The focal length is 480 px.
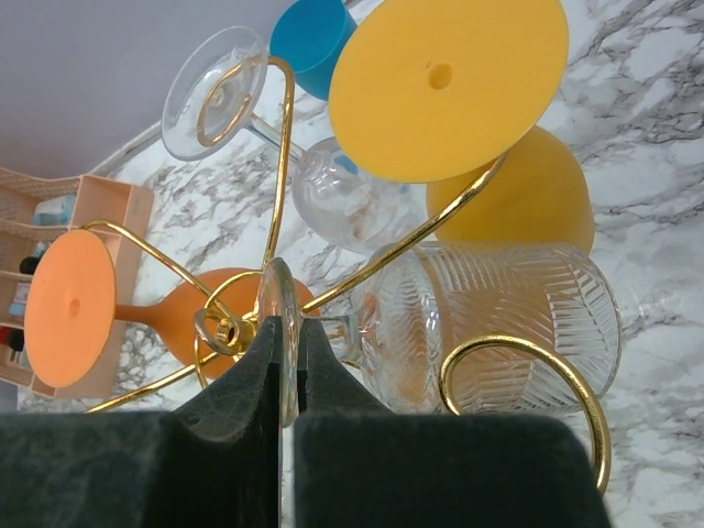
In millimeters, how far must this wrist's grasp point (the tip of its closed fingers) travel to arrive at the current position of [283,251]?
457

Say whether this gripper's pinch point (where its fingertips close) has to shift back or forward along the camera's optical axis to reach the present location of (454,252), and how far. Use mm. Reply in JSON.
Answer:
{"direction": "forward", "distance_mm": 43}

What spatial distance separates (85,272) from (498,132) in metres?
0.19

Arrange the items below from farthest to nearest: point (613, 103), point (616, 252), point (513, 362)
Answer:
point (613, 103) > point (616, 252) > point (513, 362)

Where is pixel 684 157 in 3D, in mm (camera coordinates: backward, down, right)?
(-425, -90, 282)

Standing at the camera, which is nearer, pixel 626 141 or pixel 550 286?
pixel 550 286

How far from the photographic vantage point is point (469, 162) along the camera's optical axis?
0.14 metres

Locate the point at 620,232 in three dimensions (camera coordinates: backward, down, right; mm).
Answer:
(-434, -27, 234)

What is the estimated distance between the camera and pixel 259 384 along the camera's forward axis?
0.294ft

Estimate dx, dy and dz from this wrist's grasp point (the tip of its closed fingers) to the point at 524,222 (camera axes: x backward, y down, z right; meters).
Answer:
(-0.060, -0.037, 0.089)

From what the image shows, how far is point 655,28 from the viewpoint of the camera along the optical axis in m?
0.46

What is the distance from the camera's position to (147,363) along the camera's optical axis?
66.3 cm

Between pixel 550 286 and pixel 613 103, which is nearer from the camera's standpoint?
pixel 550 286

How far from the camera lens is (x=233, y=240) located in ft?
2.10

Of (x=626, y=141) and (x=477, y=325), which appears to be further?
(x=626, y=141)

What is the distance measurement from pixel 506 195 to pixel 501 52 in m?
0.07

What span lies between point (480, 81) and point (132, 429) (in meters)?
0.14

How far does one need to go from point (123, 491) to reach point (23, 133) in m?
0.91

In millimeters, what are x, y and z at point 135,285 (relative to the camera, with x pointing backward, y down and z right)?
(-715, 33, -335)

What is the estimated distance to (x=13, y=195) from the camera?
816mm

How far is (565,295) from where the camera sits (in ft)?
0.60

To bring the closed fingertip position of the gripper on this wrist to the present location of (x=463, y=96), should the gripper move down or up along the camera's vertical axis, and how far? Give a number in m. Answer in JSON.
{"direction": "up", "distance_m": 0.071}

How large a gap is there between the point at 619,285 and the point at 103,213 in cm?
70.2

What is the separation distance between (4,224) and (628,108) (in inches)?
37.00

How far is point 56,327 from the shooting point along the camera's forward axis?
222mm

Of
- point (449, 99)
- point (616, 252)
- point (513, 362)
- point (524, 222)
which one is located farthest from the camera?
point (616, 252)

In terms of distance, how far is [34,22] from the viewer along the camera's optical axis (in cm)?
57.9
